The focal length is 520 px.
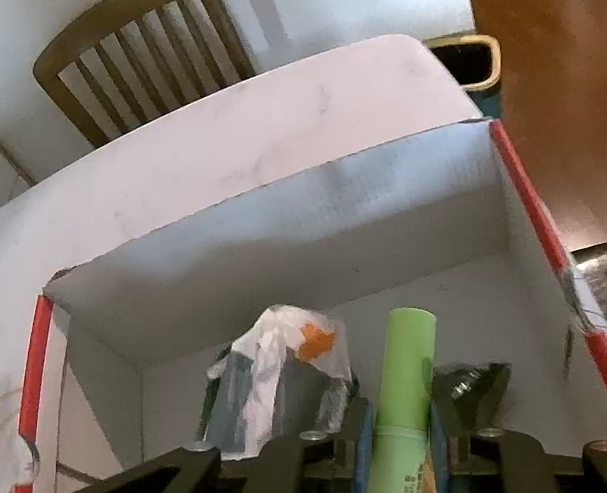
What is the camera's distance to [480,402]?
0.23 metres

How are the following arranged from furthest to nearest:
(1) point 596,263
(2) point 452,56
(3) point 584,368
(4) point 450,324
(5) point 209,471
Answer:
(2) point 452,56
(1) point 596,263
(4) point 450,324
(3) point 584,368
(5) point 209,471

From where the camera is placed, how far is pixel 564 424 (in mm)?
232

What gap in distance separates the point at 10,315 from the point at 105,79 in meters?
0.78

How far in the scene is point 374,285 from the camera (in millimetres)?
320

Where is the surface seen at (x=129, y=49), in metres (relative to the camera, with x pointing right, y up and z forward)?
(-0.405, 0.443, 1.081)

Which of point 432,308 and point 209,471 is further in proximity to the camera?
point 432,308

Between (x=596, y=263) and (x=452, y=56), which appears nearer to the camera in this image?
(x=596, y=263)

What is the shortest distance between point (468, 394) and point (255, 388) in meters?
0.10

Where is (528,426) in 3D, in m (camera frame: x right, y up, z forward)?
(0.114, -0.093, 0.240)

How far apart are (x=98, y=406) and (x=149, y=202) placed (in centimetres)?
22.9

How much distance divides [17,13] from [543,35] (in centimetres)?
163.9

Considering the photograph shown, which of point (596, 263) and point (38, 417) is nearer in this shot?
point (38, 417)

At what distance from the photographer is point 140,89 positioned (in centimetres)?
114.9

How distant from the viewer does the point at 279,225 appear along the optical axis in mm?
278

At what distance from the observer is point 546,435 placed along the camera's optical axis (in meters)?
0.23

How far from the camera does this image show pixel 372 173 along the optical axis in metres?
0.26

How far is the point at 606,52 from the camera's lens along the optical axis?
1.45 m

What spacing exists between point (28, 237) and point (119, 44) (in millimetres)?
680

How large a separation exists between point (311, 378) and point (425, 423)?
105 mm

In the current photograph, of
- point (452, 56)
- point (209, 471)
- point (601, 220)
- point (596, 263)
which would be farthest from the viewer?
point (452, 56)

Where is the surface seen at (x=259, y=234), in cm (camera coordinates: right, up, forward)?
(-2.4, 0.7, 28.1)

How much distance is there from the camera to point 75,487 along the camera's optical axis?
25.0cm
